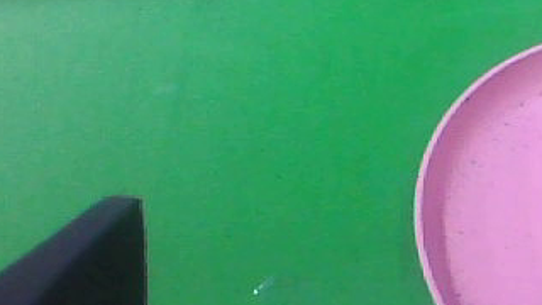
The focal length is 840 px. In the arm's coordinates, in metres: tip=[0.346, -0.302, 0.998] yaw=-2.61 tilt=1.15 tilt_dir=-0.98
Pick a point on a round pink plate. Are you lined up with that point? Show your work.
Round pink plate: pixel (515, 158)
Going straight down, the gripper lands: below the image
Error right in the image ≈ 0.034 m
Error up in the image ≈ 0.186 m
Image right, in the arm's axes = (cos(yaw), sin(yaw)) = (cos(-2.61), sin(-2.61)) = (-0.862, -0.507)
Image up, in the arm's axes = (-sin(yaw), cos(yaw)) = (0.507, -0.862)
Move = error right × image right + error up × image up = 0.034 × (-0.862, -0.507) + 0.186 × (0.507, -0.862) = (0.065, -0.178) m
Goal = tip + move = (0.346, -0.302) + (0.065, -0.178) = (0.411, -0.480) m
Distance to move = √(0.065² + (-0.178)²) = 0.189 m
Lined up (within 0.02 m)? 0.189 ≥ 0.02, so no
